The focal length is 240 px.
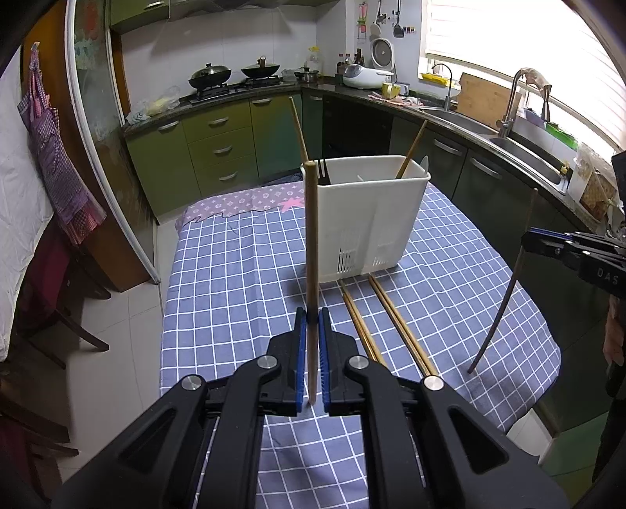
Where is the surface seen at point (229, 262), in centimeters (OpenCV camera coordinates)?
(-13.1, 0.9, 37.5)

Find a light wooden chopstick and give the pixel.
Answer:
[312,243]

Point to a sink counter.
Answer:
[509, 137]

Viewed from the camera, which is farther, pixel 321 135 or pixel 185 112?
pixel 321 135

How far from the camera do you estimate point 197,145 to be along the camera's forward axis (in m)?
1.386

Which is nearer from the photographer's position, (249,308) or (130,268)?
(249,308)

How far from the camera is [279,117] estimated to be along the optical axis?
5.069 ft

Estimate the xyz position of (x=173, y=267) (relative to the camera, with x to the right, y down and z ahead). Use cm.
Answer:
(-23.6, 1.9, 36.8)

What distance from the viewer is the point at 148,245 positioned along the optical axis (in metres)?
1.272

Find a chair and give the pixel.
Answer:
[47, 290]

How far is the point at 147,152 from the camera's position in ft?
3.966

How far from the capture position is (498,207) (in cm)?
66.7

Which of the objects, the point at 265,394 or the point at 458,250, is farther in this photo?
the point at 458,250

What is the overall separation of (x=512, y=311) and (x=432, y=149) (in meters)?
0.787

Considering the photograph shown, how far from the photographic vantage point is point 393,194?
0.812 ft

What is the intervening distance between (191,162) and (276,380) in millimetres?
1738

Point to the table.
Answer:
(235, 274)

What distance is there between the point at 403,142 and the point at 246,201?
843 millimetres

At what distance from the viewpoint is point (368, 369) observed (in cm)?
7.5

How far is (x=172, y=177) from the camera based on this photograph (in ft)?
4.716

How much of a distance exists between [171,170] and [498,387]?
1.864 m

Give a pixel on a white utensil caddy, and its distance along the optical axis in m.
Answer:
(368, 219), 0.269 m
